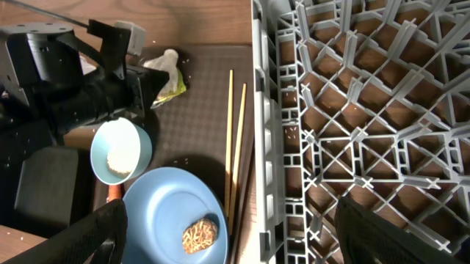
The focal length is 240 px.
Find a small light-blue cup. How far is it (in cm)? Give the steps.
Pixel: (118, 132)
Endpoints: (90, 160), (150, 140)
Size in pixels = √((150 - 90)² + (160 - 140)²) = 63 px
Real size ≈ 12.1 cm
Depth = focal length × real size / size in pixels = 240 × 12.1 / 63 = 46.1 cm
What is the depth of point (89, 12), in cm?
59.0
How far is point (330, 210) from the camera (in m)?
0.314
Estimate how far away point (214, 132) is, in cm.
40.3
